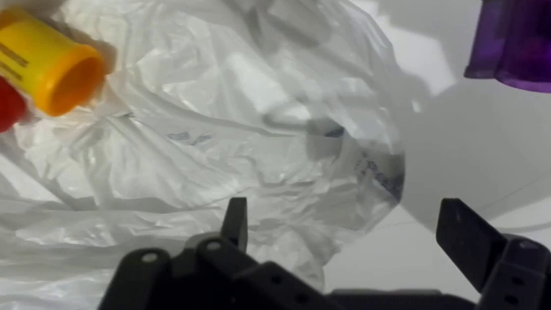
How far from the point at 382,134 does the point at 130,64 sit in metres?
0.167

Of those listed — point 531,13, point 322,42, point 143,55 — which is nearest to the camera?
point 322,42

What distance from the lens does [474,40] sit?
226mm

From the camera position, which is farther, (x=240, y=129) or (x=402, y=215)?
(x=402, y=215)

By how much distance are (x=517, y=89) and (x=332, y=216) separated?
0.137 metres

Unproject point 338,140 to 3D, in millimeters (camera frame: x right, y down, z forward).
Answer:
(45, -11, 258)

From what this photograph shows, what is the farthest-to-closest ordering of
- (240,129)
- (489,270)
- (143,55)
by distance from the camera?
1. (240,129)
2. (143,55)
3. (489,270)

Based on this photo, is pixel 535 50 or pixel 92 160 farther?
pixel 92 160

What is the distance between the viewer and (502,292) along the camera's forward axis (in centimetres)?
8.7

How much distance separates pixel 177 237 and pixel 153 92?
0.371 ft

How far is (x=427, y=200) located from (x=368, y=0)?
16.5 centimetres

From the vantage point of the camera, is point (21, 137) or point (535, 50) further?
point (21, 137)

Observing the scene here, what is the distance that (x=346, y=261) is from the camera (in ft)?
1.102

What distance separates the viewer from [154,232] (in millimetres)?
279

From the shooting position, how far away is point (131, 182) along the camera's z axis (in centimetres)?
28.9

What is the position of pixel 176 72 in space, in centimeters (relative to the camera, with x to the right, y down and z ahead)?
(-6.6, -5.5, 24.0)

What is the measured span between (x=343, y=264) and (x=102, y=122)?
240 millimetres

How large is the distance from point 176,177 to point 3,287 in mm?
127

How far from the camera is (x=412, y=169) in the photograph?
278mm

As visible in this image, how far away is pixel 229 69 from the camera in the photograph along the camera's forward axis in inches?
9.51

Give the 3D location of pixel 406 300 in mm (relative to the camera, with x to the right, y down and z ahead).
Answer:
(34, 38, 93)

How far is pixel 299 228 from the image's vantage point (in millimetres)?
212

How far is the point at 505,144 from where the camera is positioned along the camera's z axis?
262 millimetres
